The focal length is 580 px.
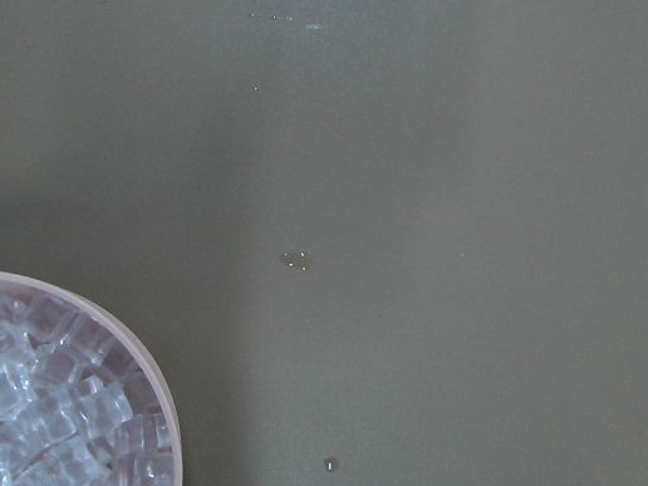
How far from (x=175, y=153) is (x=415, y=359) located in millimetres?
206

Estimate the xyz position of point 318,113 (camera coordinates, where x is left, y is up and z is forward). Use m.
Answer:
(0.004, 0.085, 0.381)

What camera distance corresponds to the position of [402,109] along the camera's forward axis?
0.383 m

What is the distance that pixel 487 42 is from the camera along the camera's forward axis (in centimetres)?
38.5

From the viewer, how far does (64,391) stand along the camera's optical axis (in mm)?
314

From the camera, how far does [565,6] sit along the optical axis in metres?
0.387

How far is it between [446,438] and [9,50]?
38.0 cm

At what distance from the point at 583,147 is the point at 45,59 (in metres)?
0.358

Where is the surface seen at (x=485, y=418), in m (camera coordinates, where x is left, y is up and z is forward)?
(-0.106, -0.115, 0.384)

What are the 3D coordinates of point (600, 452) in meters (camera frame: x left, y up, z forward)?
(-0.183, -0.139, 0.387)

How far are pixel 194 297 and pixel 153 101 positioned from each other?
0.427 feet

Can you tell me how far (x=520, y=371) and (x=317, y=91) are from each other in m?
0.228

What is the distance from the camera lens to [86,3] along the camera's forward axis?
1.229 ft

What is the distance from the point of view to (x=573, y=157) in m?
0.387

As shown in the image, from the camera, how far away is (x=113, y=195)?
37.5 cm

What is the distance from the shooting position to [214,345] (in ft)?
1.238

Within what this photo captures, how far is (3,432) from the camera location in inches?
12.17

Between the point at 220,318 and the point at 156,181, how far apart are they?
98mm
